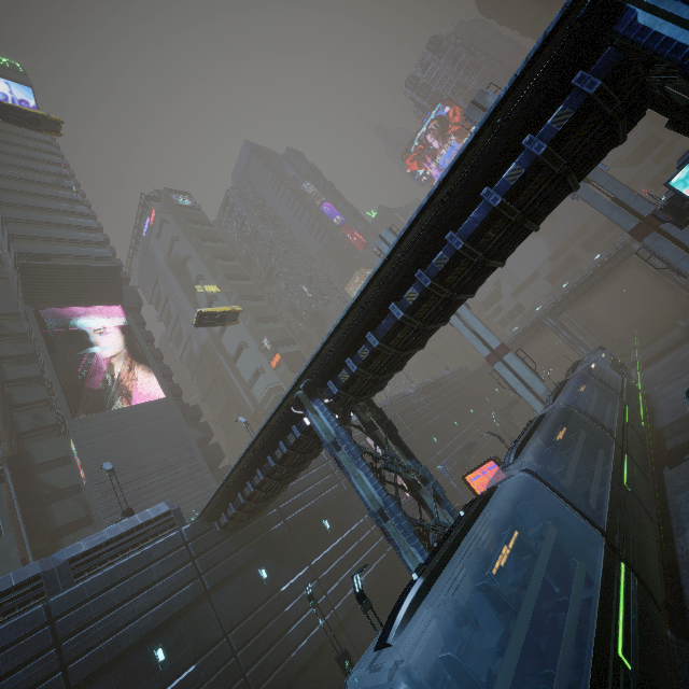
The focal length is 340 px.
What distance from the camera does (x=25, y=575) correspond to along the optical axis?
16.1 meters

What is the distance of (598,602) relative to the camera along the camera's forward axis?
8.12 meters

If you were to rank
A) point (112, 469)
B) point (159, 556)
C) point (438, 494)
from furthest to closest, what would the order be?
point (112, 469) → point (159, 556) → point (438, 494)

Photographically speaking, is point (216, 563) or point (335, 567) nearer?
point (216, 563)

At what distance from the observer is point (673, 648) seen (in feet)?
31.9

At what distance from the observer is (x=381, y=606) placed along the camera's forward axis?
76.3 feet

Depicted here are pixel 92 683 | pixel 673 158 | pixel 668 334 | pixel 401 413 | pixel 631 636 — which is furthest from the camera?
pixel 673 158

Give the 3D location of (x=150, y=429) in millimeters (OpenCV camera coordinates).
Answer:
(-19249, 8371, 34125)

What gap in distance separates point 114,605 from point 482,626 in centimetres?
1791

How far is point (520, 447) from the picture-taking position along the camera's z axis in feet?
44.4

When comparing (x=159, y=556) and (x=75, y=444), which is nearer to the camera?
(x=159, y=556)

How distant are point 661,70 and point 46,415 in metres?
45.2

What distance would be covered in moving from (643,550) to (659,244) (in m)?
22.2

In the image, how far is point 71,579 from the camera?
16.6 m

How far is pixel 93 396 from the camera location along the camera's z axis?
52000 millimetres

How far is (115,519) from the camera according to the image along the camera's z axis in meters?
27.8

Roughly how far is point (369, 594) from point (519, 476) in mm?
17959

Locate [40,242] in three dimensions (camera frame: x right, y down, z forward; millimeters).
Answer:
(-34347, -11490, 38906)

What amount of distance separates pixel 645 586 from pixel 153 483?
3381 centimetres

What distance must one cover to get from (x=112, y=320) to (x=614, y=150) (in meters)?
103

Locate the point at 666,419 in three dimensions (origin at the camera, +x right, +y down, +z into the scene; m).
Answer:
(22.58, 5.24, 24.12)

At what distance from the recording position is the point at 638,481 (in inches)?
586

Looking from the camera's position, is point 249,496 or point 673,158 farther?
point 673,158
